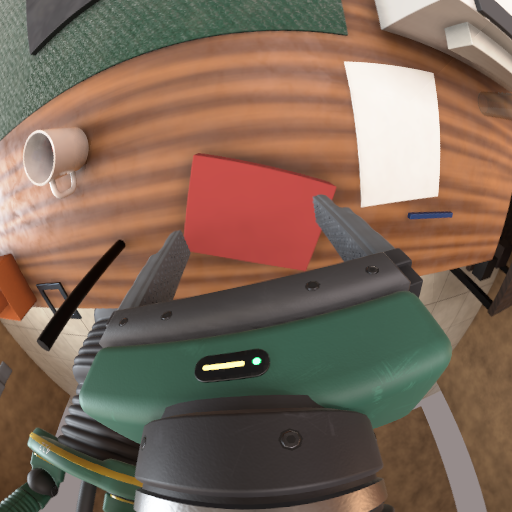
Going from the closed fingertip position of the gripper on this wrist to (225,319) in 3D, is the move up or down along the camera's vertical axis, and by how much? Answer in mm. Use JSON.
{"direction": "down", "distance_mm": 44}

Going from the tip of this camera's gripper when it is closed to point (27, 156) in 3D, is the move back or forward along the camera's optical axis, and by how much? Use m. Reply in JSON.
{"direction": "forward", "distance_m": 0.025}

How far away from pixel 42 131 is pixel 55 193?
0.10m

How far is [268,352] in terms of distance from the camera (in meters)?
0.05

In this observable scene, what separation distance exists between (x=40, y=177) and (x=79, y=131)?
0.10 meters

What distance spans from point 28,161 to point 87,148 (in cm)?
11.4

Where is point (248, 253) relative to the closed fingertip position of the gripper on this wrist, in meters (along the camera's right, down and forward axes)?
(-0.006, 0.021, 0.195)

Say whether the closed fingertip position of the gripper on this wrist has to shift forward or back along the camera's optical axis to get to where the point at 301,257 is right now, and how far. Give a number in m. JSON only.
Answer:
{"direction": "forward", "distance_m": 0.203}

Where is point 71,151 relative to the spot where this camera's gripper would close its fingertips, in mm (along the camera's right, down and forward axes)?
(-286, -140, 64)

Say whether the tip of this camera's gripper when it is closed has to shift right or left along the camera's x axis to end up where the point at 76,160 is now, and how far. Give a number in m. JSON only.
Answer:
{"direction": "left", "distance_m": 0.294}

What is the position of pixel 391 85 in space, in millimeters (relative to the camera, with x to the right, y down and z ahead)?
(229, -288, 258)

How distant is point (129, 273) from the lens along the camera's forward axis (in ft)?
1.42

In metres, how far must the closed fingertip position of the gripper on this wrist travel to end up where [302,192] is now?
0.18

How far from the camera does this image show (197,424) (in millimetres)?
32

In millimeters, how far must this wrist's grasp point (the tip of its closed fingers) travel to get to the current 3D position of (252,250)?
193

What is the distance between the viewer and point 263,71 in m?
0.26

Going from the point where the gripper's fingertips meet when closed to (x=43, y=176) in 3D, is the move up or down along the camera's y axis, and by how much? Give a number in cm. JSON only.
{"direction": "up", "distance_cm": 11.0}

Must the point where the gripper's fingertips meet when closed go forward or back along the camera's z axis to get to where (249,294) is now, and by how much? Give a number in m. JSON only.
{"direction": "back", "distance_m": 0.111}

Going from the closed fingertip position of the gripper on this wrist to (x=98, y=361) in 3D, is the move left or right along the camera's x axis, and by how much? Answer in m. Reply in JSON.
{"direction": "left", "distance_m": 0.047}

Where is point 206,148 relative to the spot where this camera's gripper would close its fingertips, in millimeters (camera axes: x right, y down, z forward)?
(-71, -142, 136)
